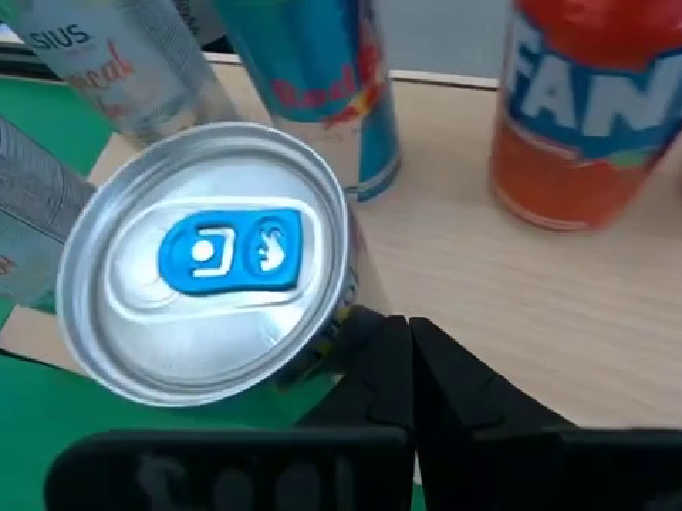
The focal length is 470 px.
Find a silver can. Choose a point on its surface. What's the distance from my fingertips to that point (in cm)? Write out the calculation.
Where the fingertips would meet: at (408, 337), depth ≈ 10.9 cm
Silver can: at (222, 297), depth ≈ 9.1 cm
Forward = object depth - fingertip depth = 9.1 - 10.9 = -1.8 cm
Right of the fingertips ≈ -3.8 cm
Down from the fingertips ≈ -1.1 cm
Distance = √(forward² + right² + down²) = √((-1.8)² + (-3.8)² + (-1.1)²) = 4.3 cm
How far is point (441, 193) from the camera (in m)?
0.23
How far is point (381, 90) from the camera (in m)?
0.18
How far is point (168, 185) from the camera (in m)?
0.10
